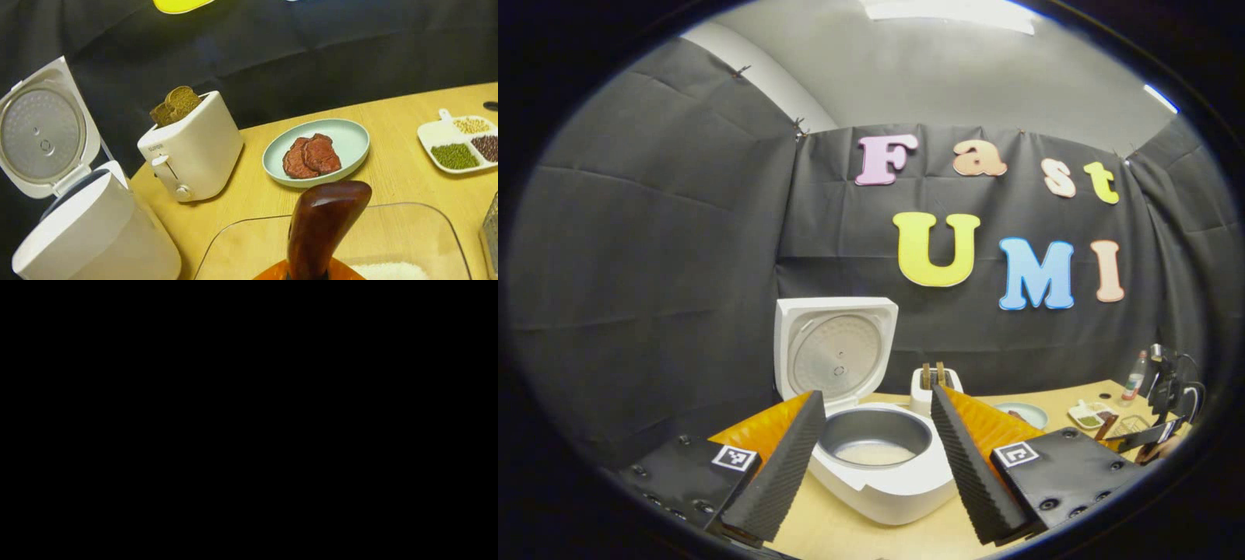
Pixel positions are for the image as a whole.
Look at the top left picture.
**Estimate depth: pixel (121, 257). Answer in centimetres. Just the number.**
21.5

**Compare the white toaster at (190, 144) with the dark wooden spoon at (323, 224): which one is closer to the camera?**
dark wooden spoon

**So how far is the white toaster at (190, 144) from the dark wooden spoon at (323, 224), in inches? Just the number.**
13.5

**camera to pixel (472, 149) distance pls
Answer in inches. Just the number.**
10.4

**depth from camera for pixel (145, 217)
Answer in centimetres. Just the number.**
26.8

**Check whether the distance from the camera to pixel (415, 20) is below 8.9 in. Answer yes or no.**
No.

